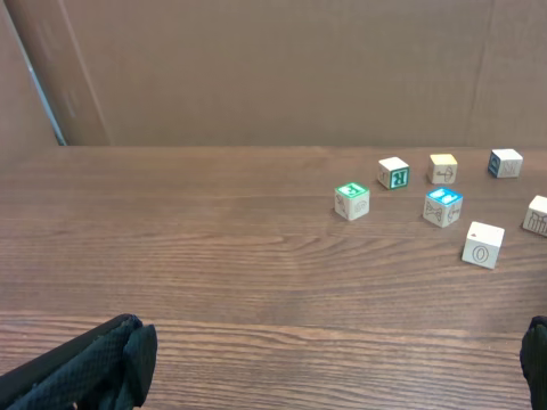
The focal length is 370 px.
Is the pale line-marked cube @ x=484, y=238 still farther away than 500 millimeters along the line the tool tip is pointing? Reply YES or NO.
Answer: NO
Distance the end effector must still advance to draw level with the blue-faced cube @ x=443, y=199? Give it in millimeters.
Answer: 294 millimeters
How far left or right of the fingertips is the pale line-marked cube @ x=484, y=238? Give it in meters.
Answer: Right: 0.149 meters
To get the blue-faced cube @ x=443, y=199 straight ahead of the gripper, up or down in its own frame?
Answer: Down
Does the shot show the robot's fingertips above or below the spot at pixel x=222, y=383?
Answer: Above
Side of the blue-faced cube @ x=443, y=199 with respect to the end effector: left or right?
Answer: Right
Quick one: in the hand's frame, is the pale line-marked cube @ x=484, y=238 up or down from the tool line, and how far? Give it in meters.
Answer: Down: 0.107 meters
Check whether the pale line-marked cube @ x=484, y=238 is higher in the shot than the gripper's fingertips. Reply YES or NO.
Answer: YES
